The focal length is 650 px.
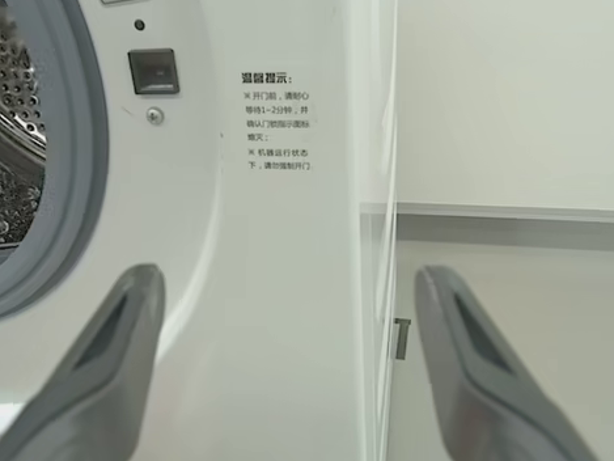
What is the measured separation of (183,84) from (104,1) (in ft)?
0.157

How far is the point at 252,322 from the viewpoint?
0.331 m

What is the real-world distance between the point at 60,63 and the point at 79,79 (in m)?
0.010

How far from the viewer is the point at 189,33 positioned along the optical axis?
280 mm

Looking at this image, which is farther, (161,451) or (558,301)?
(558,301)

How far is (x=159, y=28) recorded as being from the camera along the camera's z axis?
0.283 meters

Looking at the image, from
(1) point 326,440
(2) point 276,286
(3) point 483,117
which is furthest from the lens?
(3) point 483,117

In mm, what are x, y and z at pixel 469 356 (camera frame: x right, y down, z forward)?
(23, 18, 93)

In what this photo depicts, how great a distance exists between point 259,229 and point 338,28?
0.097m

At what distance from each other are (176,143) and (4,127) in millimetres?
521

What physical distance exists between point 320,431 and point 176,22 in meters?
0.229

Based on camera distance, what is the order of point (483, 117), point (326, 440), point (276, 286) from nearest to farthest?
point (276, 286) → point (326, 440) → point (483, 117)

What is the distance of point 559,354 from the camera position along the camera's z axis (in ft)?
2.576

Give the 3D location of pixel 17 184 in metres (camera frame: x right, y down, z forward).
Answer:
(-0.315, -0.052, 0.688)

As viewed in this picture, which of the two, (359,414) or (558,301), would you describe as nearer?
(359,414)

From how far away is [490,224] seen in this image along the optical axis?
1062 mm

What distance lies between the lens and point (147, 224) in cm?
33.2

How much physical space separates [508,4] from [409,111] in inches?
6.74

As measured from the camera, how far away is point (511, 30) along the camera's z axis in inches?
31.76

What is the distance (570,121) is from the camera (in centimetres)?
85.1

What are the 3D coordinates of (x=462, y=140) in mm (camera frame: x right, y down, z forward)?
(206, -120, 886)

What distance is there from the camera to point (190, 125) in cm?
30.1
